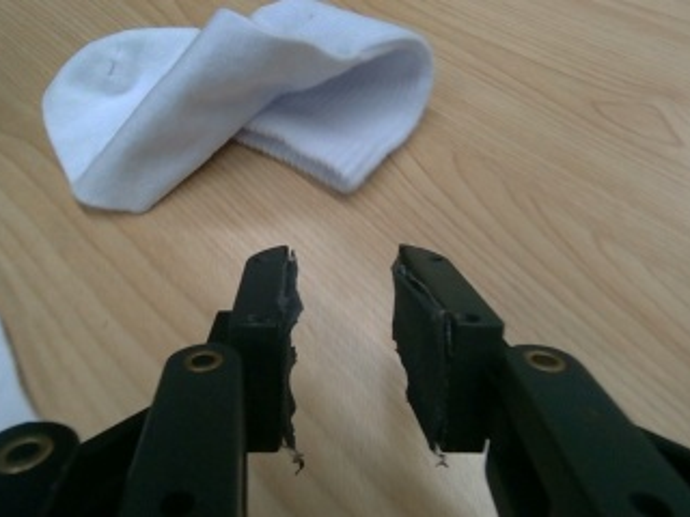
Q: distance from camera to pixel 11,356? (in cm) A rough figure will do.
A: Pixel 11,356 sits about 15 centimeters away.
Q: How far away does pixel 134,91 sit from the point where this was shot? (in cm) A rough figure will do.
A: Approximately 20 centimeters.
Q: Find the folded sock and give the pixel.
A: 246,98
